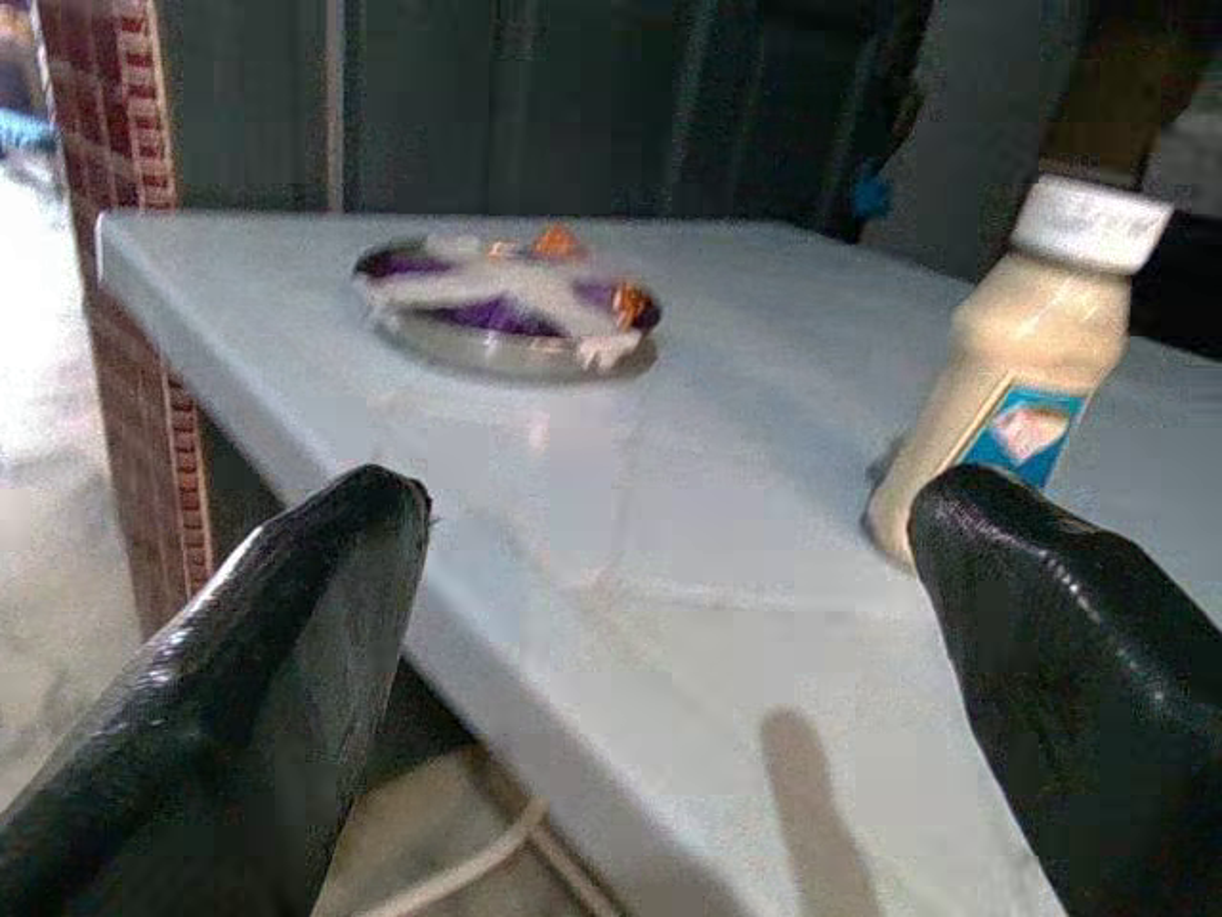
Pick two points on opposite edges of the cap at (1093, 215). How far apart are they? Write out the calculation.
Real size ≈ 2.2 cm
Edges: (1082, 263), (1101, 185)
Size in pixels = √((1101 - 1082)² + (263 - 185)²) = 80 px
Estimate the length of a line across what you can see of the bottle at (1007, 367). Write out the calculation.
Real size ≈ 4.6 cm
Edges: (951, 335), (1081, 411)
Size in pixels = √((1081 - 951)² + (411 - 335)²) = 151 px
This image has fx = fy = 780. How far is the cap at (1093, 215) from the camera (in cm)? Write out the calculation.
Depth = focal length · real size / size in pixels = 780 · 2.2 / 80 = 21.5 cm
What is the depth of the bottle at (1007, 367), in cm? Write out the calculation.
Depth = focal length · real size / size in pixels = 780 · 4.6 / 151 = 23.8 cm
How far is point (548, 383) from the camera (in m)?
0.392
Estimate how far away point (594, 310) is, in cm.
41.1
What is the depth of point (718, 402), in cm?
41.6
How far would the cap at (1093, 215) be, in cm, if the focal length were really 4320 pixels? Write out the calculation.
Depth = focal length · real size / size in pixels = 4320 · 2.2 / 80 = 118.8 cm
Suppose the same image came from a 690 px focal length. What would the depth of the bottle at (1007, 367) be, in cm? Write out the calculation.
Depth = focal length · real size / size in pixels = 690 · 4.6 / 151 = 21.0 cm
